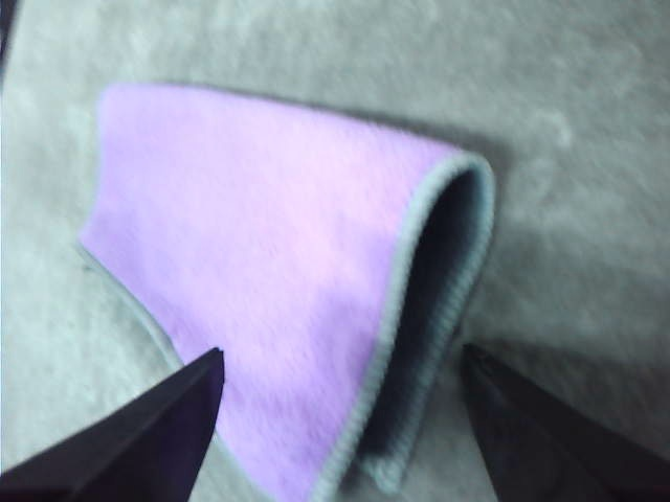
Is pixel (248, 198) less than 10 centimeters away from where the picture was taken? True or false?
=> False.
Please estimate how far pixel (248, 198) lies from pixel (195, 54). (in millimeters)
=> 120 millimeters.
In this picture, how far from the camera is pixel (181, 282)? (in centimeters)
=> 21.7 centimeters.
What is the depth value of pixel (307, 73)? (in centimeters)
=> 19.3 centimeters.
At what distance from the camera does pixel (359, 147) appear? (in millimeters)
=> 139 millimeters.
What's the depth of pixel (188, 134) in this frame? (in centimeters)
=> 22.6 centimeters.
